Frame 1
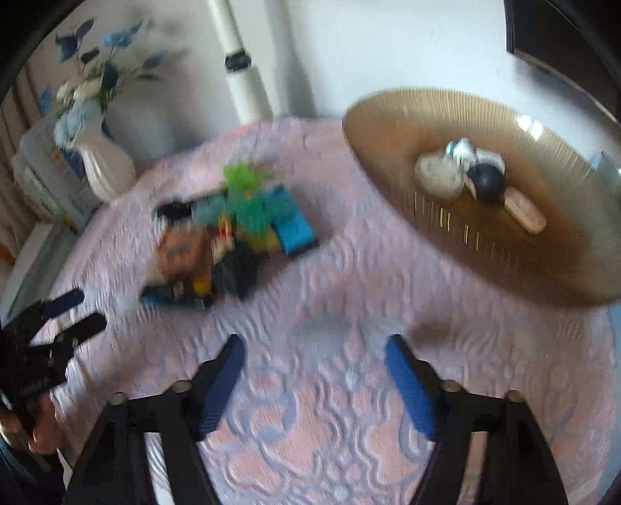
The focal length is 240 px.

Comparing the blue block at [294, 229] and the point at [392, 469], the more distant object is the blue block at [294, 229].
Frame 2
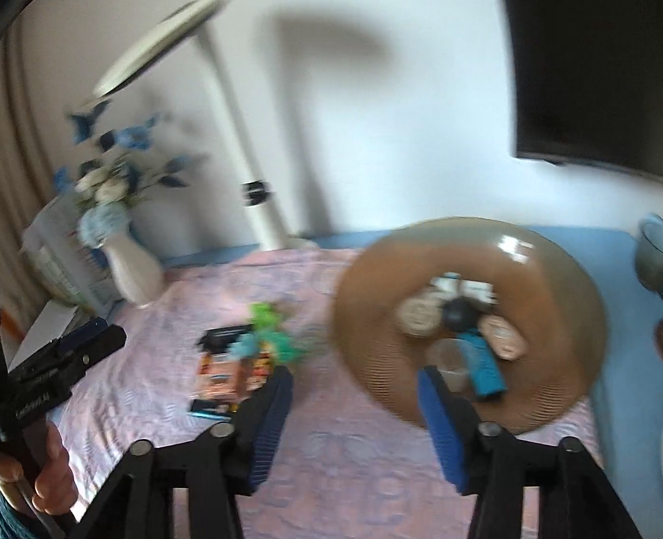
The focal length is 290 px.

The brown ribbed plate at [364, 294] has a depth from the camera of 0.304 m.
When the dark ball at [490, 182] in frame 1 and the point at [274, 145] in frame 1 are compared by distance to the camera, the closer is the dark ball at [490, 182] in frame 1.
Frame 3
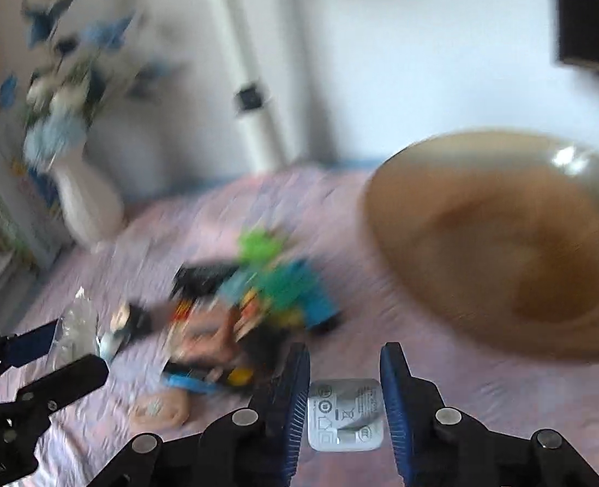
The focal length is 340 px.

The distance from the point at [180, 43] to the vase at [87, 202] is 0.250 m.
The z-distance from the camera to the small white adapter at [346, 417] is 0.099 m.
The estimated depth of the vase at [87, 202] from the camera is 0.407 m.
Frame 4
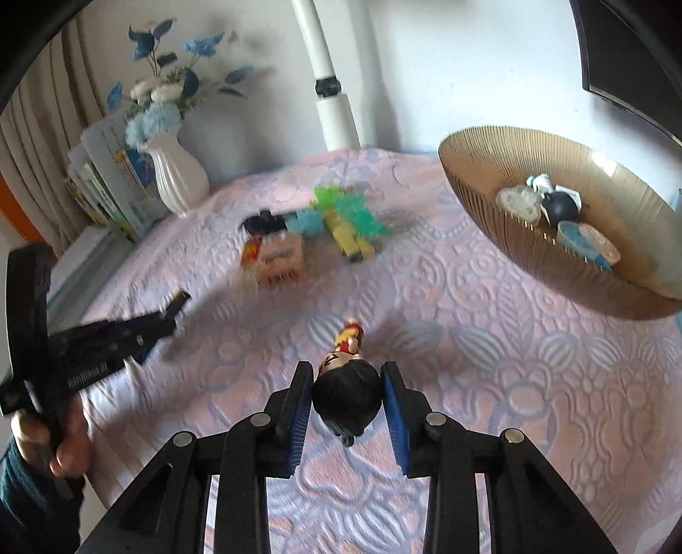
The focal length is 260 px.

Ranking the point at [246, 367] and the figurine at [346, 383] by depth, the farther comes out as the point at [246, 367].
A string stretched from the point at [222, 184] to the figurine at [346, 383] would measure 0.452 m.
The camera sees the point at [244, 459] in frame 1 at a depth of 0.094 m.
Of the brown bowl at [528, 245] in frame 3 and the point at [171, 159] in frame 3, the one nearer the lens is the brown bowl at [528, 245] in frame 3.
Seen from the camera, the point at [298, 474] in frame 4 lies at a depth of 0.116 m.
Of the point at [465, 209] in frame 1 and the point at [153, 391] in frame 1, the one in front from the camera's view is the point at [153, 391] in frame 1.
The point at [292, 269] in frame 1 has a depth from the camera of 0.152 m.
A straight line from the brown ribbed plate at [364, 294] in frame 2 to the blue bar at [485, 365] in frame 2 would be 0.142 m long.
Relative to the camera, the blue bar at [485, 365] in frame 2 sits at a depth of 0.225 m.
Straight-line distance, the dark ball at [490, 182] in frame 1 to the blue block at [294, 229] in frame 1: 0.164 m.
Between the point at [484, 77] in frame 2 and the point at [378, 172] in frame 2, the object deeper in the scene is the point at [378, 172] in frame 2.
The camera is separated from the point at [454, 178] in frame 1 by 0.159 m.
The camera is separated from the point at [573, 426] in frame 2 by 0.160 m.
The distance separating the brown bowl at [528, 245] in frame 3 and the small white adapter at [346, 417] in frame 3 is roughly 0.243 m.
